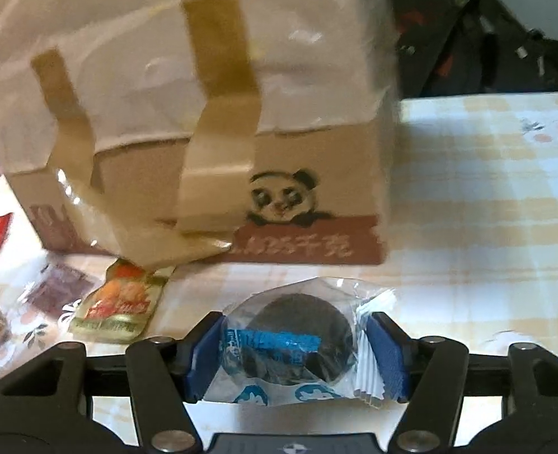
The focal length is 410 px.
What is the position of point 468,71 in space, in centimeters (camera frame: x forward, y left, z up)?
(111.4, -57.4, 47.2)

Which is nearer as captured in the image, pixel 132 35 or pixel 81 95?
pixel 132 35

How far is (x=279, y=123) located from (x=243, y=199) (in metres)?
0.043

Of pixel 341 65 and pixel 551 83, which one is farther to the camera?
pixel 551 83

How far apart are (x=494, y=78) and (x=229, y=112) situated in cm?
117.1

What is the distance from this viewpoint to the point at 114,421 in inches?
7.12

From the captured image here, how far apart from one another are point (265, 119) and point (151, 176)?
3.20 inches

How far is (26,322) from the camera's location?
262 millimetres

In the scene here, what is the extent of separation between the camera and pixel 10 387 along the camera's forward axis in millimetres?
66

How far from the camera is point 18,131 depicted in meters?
0.243

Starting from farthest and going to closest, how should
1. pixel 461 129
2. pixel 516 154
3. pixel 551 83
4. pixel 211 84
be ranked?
1. pixel 551 83
2. pixel 461 129
3. pixel 516 154
4. pixel 211 84

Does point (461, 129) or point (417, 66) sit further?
point (417, 66)

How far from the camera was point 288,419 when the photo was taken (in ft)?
0.545

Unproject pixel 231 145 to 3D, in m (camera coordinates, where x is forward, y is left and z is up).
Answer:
(0.172, 0.020, 0.034)

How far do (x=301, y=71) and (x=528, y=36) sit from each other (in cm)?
88.5

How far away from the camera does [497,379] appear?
0.260 ft

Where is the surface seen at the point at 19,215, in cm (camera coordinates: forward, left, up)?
(42.2, 30.5, 1.2)

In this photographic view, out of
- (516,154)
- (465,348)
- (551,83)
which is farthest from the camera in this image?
(551,83)

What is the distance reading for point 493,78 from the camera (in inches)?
42.62

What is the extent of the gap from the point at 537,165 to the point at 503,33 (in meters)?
0.886

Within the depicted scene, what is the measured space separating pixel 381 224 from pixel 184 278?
128 millimetres

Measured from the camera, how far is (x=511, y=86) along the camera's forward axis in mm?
986

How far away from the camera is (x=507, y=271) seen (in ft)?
0.646
